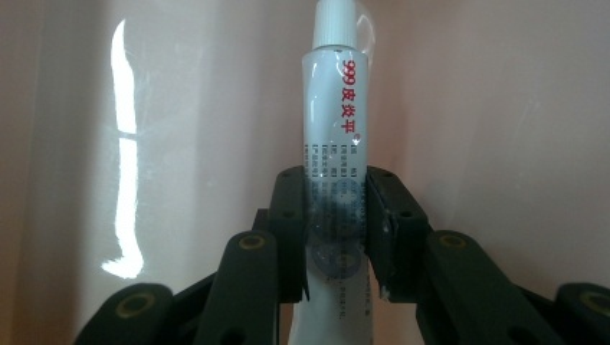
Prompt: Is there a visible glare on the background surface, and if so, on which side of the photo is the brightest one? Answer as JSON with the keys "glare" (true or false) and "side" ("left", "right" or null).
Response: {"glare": true, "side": "left"}

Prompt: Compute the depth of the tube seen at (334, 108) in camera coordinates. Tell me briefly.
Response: In this image, the depth of the tube seen at (334, 108) is roughly 98 millimeters.

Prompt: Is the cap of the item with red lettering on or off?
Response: On

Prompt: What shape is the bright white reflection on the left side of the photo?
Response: A long, thin vertical streak

